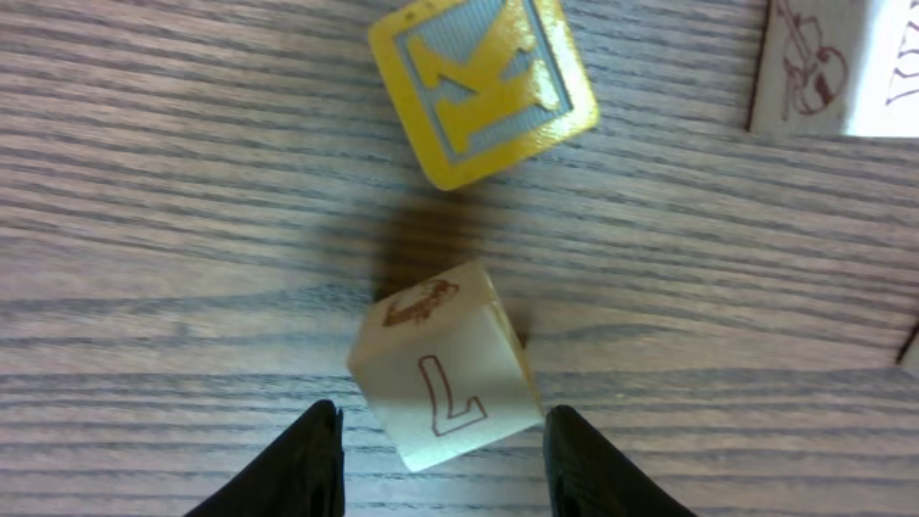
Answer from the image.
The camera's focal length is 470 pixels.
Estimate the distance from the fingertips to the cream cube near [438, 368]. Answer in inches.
0.6 inches.
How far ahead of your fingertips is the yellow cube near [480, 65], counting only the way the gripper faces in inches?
0.3 inches.
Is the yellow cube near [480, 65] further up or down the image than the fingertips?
Up.
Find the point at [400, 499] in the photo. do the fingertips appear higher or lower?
Higher.
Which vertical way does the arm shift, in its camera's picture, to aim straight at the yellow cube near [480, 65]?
Up.
